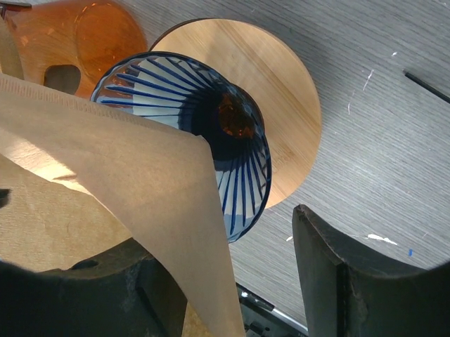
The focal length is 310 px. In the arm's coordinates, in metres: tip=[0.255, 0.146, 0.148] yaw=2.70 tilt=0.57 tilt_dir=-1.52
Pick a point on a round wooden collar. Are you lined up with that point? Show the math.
Round wooden collar: pixel (230, 45)
Spot straight below the gripper: (244, 209)
Error right in the picture: about -0.021 m
Error up in the picture: about 0.075 m
Picture right, in the arm's axes = (cos(yaw), sin(yaw)) = (cos(2.70), sin(2.70)) = (-0.904, 0.427)
Picture up, in the arm's axes = (-sin(yaw), cos(yaw)) = (-0.427, -0.904)
Move = error right * picture right + error up * picture up = -0.021 * (-0.904, 0.427) + 0.075 * (-0.427, -0.904) = (-0.013, -0.077) m
Target = tip + move = (0.255, 0.146) + (-0.013, -0.077) = (0.242, 0.069) m
Distance to move = sqrt((-0.013)^2 + (-0.077)^2) = 0.078 m
Lined up (within 0.02 m)? 0.078 >= 0.02, so no
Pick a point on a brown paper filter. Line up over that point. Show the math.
Brown paper filter: pixel (119, 157)
Spot straight below the gripper: (244, 209)
Error right in the picture: about -0.030 m
Error up in the picture: about 0.039 m
Picture right, in the arm's axes = (cos(yaw), sin(yaw)) = (cos(2.70), sin(2.70)) = (-0.904, 0.427)
Picture up, in the arm's axes = (-sin(yaw), cos(yaw)) = (-0.427, -0.904)
Move = error right * picture right + error up * picture up = -0.030 * (-0.904, 0.427) + 0.039 * (-0.427, -0.904) = (0.010, -0.048) m
Target = tip + move = (0.255, 0.146) + (0.010, -0.048) = (0.265, 0.098) m
Distance to move = sqrt(0.010^2 + (-0.048)^2) = 0.049 m
Already lined up (within 0.02 m)? 0.049 >= 0.02, so no
